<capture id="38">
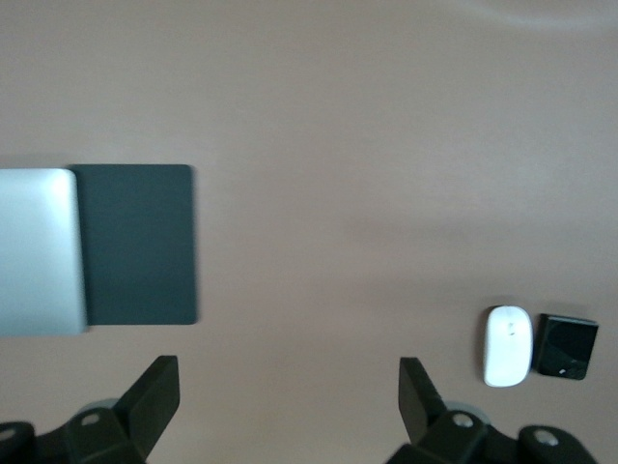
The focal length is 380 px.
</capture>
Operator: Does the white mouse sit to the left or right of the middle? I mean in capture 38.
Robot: Right
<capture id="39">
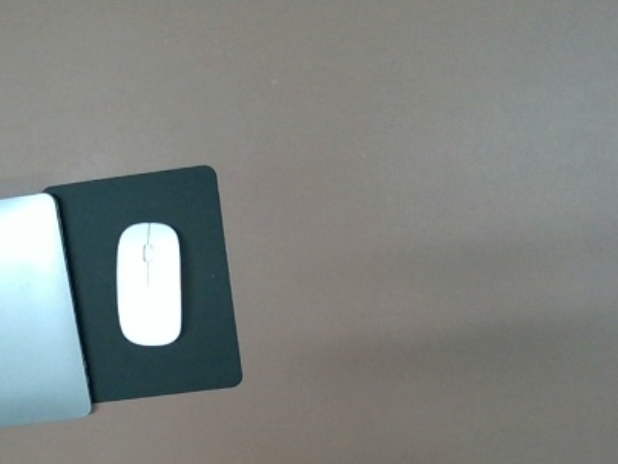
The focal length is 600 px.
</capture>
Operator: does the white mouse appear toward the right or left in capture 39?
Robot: Left
